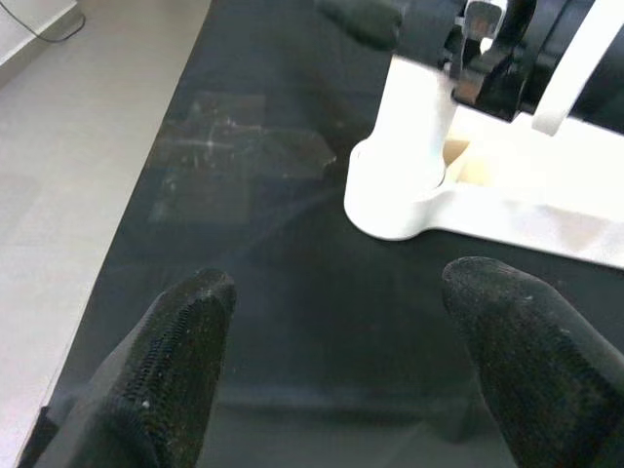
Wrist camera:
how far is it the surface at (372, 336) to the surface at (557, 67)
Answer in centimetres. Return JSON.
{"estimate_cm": 14.9}
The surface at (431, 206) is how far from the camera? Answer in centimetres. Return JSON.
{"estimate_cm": 25.7}
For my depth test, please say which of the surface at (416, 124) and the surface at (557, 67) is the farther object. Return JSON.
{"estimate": "surface at (416, 124)"}
